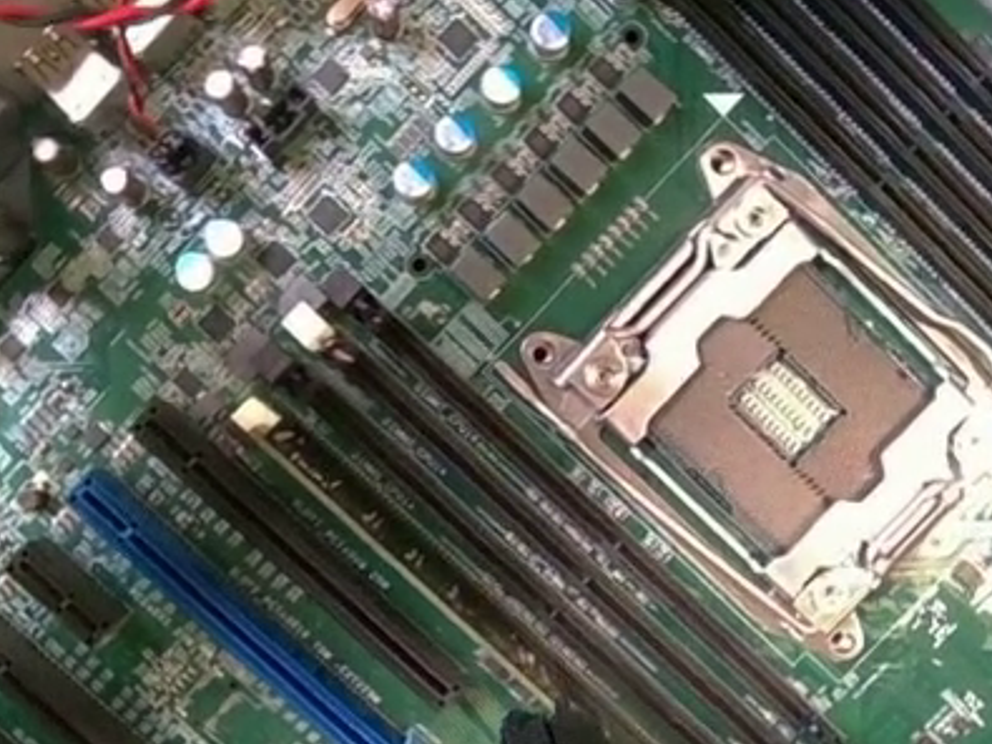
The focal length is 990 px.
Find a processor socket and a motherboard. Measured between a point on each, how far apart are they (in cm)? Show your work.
Processor socket: at (779, 403), depth ≈ 21.8 cm
Motherboard: at (511, 353), depth ≈ 21.6 cm
Gap across the image ≈ 6.0 cm
Depth gap = 21.8 - 21.6 = 0.2 cm
Straight-line distance = √(gap across the image² + depth gap²) = √(6.0² + 0.2²) = 6.0 cm
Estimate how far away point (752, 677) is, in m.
0.218
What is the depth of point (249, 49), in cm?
19.7
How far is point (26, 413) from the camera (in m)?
0.216
